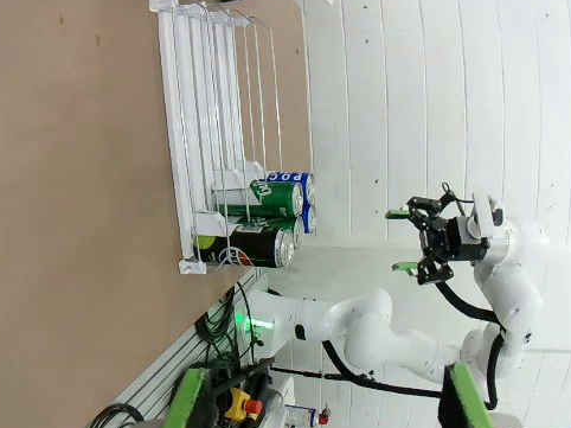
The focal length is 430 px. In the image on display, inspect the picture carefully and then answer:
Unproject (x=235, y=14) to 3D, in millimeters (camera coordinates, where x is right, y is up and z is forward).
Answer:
(-83, 347, 688)

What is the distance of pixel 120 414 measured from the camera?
2.136ft

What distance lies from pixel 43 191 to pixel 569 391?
2689mm

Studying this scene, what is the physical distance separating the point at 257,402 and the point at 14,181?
2.972ft

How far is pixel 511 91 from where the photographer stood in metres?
1.75

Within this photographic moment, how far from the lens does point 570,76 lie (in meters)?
1.64

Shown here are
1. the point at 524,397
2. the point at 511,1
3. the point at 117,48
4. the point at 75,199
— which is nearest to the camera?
the point at 75,199

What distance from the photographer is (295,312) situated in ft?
3.64

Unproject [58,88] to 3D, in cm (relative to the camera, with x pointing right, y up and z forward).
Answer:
(-21.8, 12.5, 36.5)

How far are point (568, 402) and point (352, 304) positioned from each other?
1.94 meters

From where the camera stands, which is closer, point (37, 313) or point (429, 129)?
point (37, 313)

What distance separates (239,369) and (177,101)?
799mm

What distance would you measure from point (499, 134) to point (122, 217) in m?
1.82

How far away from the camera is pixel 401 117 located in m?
1.97

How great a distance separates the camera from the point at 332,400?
2.37 m

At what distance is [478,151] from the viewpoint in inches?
73.17

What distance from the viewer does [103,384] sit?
431mm

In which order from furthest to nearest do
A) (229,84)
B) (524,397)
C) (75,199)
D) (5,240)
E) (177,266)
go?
(524,397) → (229,84) → (177,266) → (75,199) → (5,240)

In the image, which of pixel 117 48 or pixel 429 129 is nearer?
pixel 117 48

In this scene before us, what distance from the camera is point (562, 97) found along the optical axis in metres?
1.67

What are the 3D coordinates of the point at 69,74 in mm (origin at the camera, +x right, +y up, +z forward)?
(-213, 143, 375)

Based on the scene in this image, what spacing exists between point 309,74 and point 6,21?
74.50 inches

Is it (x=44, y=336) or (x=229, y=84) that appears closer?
(x=44, y=336)
